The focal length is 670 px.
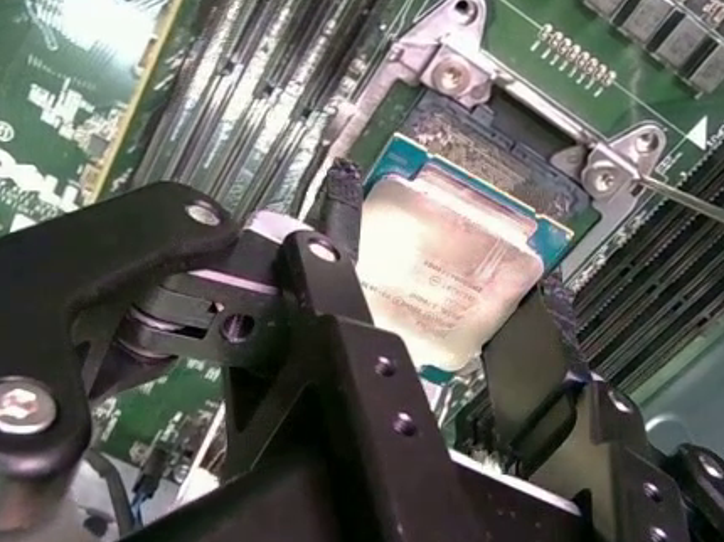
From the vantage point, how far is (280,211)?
18.1 centimetres

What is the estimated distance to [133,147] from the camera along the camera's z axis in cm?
15.5

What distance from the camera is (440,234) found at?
0.463 feet

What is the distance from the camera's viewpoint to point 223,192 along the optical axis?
7.02 inches

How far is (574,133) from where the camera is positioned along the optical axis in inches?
6.40

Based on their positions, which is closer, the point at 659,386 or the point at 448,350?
the point at 448,350

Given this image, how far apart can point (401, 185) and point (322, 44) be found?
0.147 ft

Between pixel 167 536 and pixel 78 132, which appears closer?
pixel 167 536

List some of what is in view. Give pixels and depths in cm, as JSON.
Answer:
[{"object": "cpu", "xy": [441, 258], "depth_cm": 14.4}]

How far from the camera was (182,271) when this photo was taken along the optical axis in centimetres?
9.7

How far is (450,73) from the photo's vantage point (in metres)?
0.155

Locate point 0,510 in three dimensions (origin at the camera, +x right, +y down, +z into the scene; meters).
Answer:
(-0.032, 0.021, 0.059)

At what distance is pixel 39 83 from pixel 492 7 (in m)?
0.111

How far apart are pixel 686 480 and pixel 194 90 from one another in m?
0.134

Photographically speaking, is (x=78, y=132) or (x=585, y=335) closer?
(x=78, y=132)

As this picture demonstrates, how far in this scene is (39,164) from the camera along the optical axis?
18.1cm

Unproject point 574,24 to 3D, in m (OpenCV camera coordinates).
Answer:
(0.049, -0.056, 0.153)

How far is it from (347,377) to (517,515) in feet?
0.094
